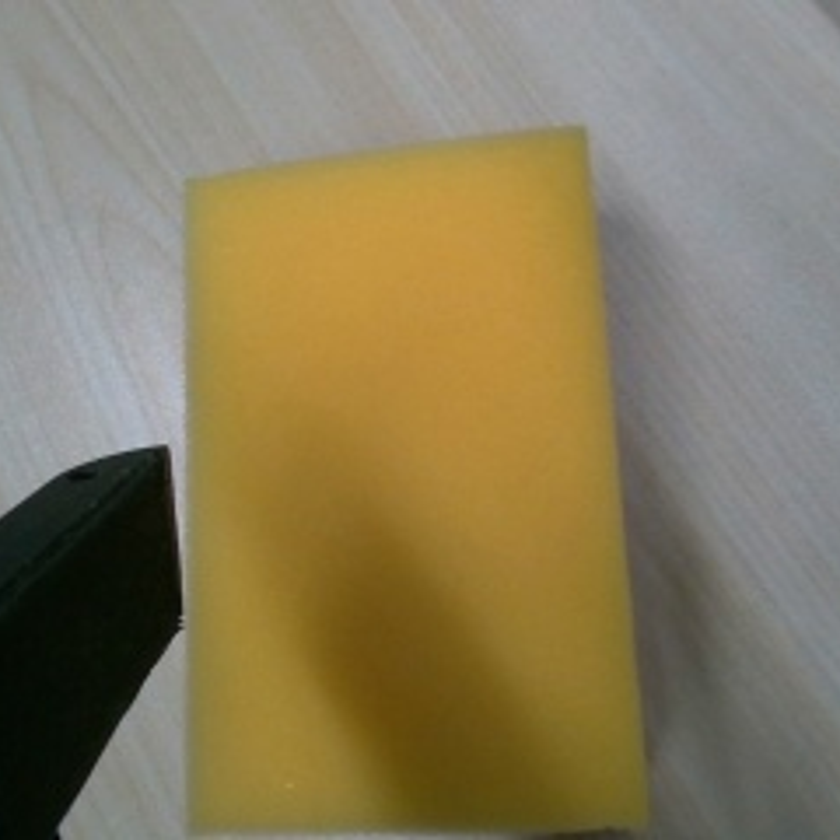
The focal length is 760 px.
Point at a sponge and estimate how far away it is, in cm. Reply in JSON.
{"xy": [411, 509], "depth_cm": 11.5}
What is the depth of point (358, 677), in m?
0.11
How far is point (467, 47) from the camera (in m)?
0.16
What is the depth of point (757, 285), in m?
0.14
